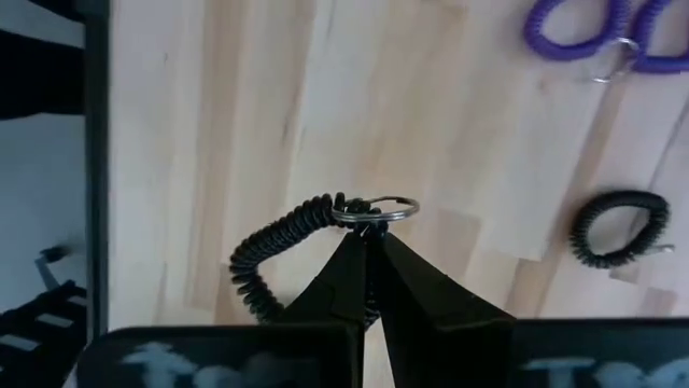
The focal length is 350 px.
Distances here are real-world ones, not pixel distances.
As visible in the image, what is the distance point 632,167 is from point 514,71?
0.09 m

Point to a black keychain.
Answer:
(282, 253)

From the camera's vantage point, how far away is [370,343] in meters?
0.27

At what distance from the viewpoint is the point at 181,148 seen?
0.25 m

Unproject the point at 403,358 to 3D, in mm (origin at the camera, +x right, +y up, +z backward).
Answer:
(13, -36, -76)

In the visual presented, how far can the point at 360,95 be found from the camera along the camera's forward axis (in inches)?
8.83

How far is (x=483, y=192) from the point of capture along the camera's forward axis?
0.23 meters

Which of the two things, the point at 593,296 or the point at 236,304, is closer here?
the point at 593,296

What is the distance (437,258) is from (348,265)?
0.572ft

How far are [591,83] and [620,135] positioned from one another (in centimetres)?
3.6

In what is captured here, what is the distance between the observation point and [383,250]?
0.301 ft

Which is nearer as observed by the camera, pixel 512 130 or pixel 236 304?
pixel 512 130

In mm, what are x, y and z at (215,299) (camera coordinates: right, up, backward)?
(-101, -85, -278)

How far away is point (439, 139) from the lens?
0.731 feet

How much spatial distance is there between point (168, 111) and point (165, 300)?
15.3cm

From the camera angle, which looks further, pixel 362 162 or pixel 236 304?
pixel 236 304

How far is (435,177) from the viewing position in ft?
0.75

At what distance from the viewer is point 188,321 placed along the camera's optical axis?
288mm
